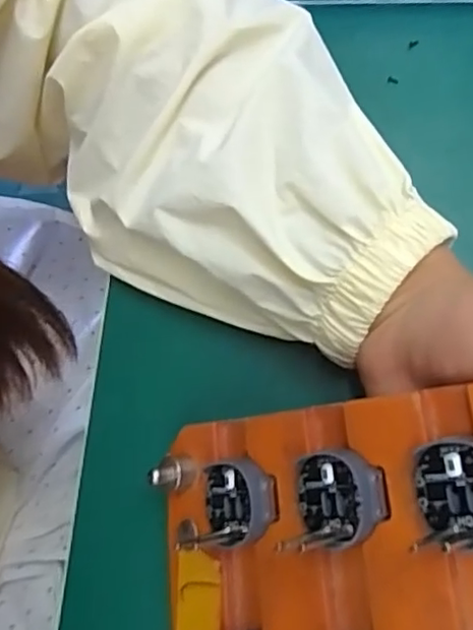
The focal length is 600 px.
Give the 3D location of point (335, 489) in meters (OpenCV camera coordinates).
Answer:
(0.030, 0.049, 0.184)

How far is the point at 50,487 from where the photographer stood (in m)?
0.41

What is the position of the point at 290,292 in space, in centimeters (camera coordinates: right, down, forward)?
(1.9, -0.9, 21.0)

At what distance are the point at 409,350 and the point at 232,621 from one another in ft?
0.34

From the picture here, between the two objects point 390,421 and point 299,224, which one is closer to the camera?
point 390,421

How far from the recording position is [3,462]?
40.1 centimetres

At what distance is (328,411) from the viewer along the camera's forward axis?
0.19m

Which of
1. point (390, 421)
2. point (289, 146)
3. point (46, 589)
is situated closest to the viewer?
point (390, 421)

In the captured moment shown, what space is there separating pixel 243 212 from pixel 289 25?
0.08m

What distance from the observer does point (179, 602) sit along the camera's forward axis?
0.751ft

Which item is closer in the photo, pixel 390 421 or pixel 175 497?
pixel 390 421

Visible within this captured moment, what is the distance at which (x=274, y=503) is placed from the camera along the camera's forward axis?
201 mm

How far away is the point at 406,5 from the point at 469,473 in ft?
0.71

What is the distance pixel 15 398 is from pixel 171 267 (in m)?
0.12

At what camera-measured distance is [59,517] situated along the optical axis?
0.41 m

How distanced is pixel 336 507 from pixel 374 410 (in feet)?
0.10

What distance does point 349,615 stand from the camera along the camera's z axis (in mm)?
186

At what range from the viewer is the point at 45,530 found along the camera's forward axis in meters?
0.41

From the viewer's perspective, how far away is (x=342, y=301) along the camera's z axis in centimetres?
20.2

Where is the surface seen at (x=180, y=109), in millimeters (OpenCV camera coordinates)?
(-21, -78, 221)

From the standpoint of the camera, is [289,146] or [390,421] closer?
[390,421]

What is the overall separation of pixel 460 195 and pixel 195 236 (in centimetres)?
12.1

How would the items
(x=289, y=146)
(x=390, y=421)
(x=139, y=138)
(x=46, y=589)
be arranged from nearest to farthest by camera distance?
1. (x=390, y=421)
2. (x=289, y=146)
3. (x=139, y=138)
4. (x=46, y=589)
